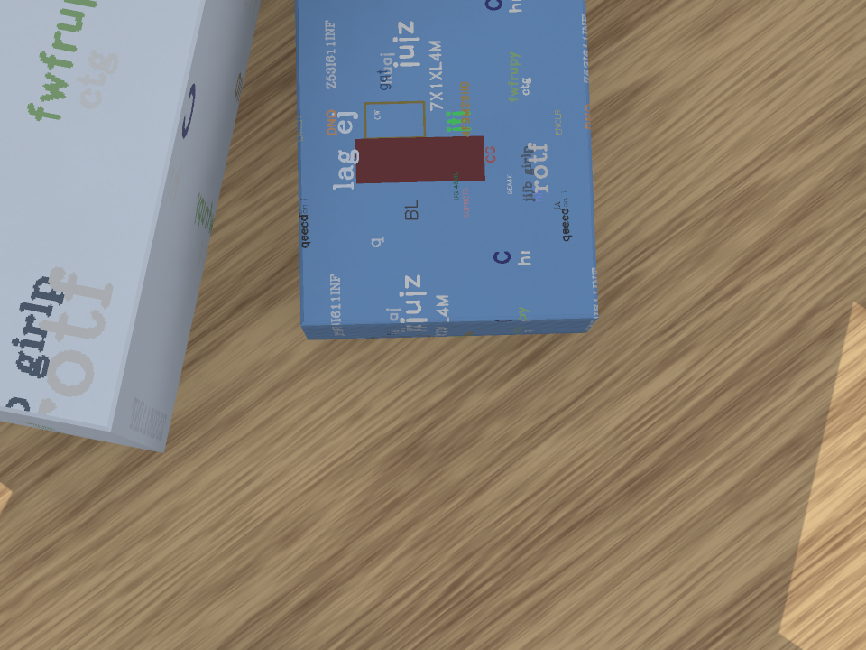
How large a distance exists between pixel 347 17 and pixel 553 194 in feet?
0.200

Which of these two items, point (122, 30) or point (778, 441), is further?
point (778, 441)

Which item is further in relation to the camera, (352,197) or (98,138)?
(352,197)

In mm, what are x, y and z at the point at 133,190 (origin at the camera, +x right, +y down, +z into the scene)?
(-58, -26, 333)

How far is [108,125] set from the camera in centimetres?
33.5

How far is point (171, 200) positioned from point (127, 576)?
0.321ft

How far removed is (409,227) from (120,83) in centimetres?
7.5

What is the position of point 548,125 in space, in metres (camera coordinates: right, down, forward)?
(0.026, -0.044, 0.381)

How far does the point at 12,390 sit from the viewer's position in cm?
32.8

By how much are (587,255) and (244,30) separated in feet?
0.312

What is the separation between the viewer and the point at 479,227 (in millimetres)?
378

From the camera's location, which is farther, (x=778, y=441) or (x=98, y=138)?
(x=778, y=441)

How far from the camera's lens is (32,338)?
1.080 ft

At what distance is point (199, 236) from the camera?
0.388 metres

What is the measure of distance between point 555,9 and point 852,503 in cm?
13.3

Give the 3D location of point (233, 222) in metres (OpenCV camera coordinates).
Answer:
(-0.047, -0.024, 0.405)

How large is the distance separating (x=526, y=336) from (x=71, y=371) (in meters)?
0.118

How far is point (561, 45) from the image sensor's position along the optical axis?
384 mm

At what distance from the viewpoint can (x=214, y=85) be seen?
368 mm

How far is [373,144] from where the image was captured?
0.380m

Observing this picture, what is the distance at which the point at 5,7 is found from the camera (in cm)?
33.8
